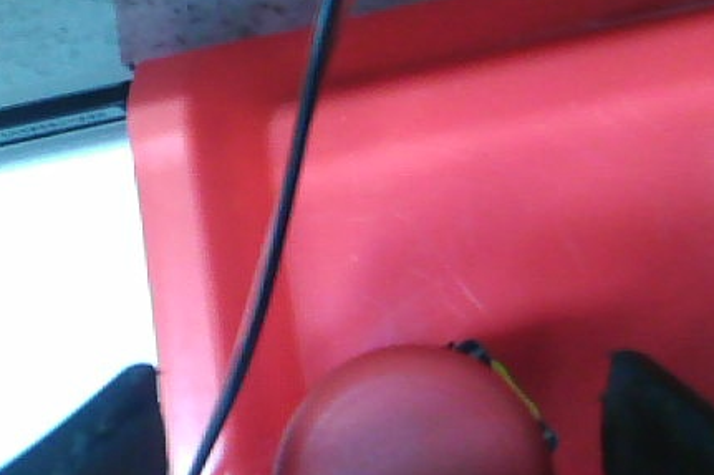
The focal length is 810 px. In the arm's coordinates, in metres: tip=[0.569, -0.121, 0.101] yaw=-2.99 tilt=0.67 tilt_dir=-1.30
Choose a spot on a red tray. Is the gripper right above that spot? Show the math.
Red tray: pixel (681, 187)
Spot straight below the gripper: (401, 421)
Error right in the image ≈ 0.061 m
Error up in the image ≈ 0.053 m
Image right, in the arm's axes = (cos(yaw), sin(yaw)) = (cos(-2.99), sin(-2.99)) = (-0.989, -0.151)
Image up, in the arm's axes = (-sin(yaw), cos(yaw)) = (0.151, -0.989)
Move = error right · image right + error up · image up = 0.061 · (-0.989, -0.151) + 0.053 · (0.151, -0.989) = (-0.052, -0.062) m
Goal = tip + move = (0.569, -0.121) + (-0.052, -0.062) = (0.517, -0.183) m
Distance to move = √((-0.052)² + (-0.062)²) = 0.081 m
Lined up (within 0.02 m)? 0.081 ≥ 0.02, so no
